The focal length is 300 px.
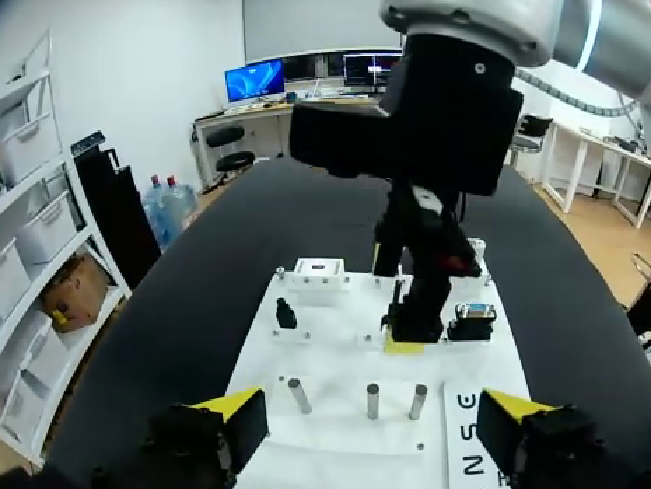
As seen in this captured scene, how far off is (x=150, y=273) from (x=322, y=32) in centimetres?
318.8

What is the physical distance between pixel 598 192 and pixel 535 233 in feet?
10.285

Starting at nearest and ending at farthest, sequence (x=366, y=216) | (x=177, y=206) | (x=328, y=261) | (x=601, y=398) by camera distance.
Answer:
(x=601, y=398), (x=328, y=261), (x=366, y=216), (x=177, y=206)

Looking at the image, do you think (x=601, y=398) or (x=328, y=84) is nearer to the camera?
(x=601, y=398)

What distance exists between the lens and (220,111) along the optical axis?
2.695m

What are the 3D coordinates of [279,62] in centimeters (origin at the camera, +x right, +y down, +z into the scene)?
(-52.9, -184.7, 256.0)

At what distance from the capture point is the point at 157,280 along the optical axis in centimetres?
38.1

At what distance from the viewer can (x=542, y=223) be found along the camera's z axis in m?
0.406

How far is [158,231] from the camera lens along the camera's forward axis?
1.824 m

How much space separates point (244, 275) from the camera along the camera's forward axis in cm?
36.3

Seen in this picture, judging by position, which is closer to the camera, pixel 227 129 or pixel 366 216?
pixel 366 216

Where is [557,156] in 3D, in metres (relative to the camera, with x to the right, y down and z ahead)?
(2.063, -0.914, 2.008)

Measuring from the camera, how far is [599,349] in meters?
0.189

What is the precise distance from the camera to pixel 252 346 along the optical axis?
0.258 meters

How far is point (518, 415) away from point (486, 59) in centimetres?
14.9

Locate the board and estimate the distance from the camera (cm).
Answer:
(331, 342), 25.2 cm

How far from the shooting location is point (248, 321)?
0.294 m

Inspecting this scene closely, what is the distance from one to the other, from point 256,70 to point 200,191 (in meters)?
1.343
